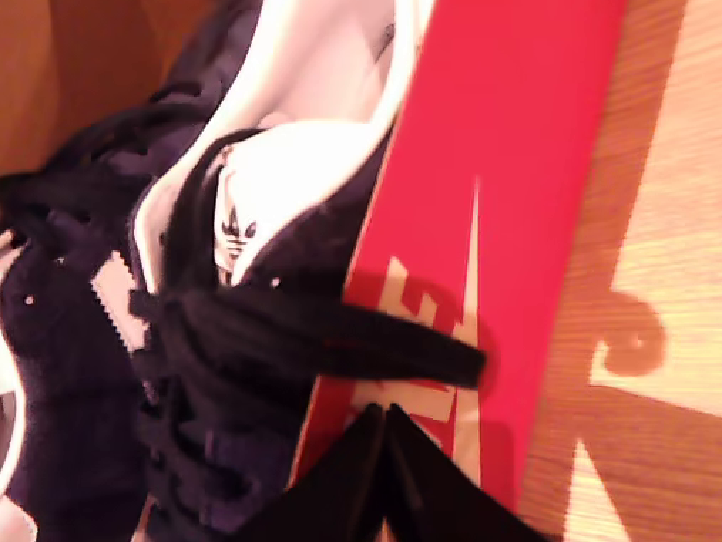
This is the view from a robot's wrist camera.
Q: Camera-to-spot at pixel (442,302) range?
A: 13.8 cm
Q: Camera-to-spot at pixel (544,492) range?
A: 17.6 cm
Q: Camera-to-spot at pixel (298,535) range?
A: 8.1 cm
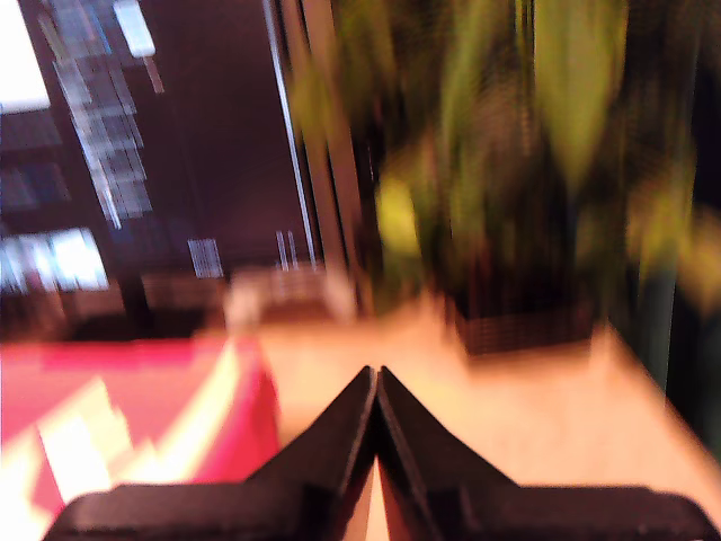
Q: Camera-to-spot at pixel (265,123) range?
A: 43.0 cm
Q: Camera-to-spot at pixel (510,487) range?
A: 5.7 cm
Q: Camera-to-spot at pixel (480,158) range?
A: 41.1 cm
